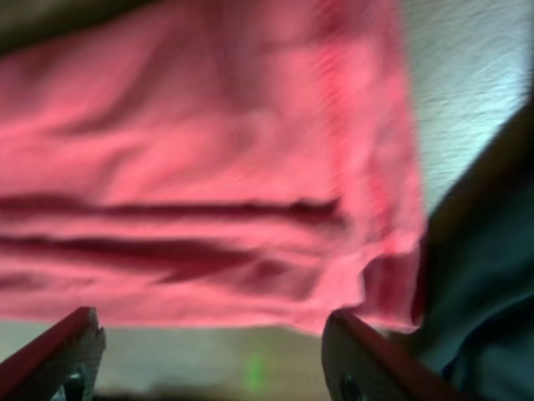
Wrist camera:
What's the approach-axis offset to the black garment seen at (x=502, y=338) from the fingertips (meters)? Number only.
0.043
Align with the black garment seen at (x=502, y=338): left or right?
right
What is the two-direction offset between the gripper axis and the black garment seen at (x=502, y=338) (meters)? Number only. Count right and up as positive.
0.118, -0.048
